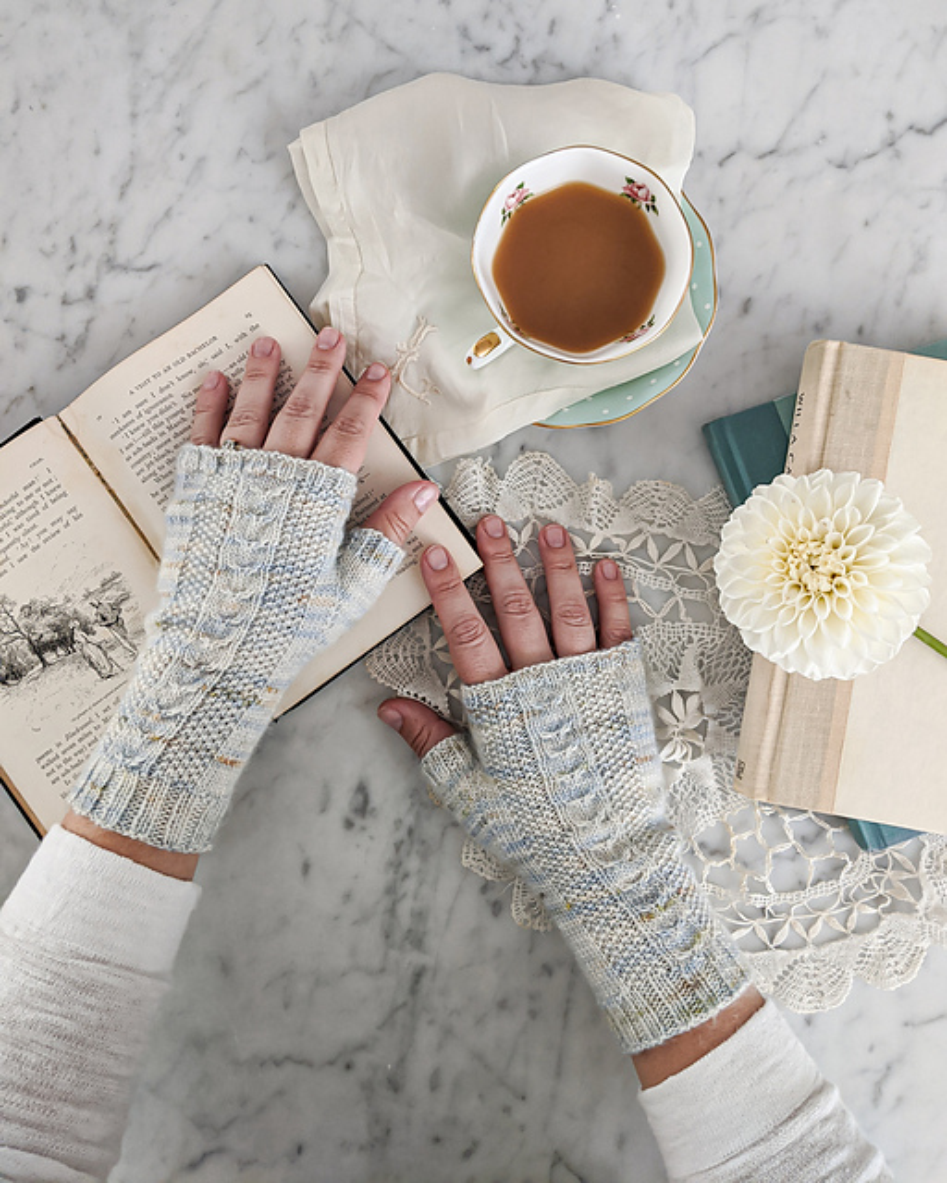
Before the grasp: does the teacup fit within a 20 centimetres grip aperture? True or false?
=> true
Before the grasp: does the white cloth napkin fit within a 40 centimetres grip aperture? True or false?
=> true
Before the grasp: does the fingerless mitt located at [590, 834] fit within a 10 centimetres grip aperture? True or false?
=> true
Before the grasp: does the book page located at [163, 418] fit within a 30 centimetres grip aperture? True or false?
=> true
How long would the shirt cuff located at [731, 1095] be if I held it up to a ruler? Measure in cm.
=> 7.9
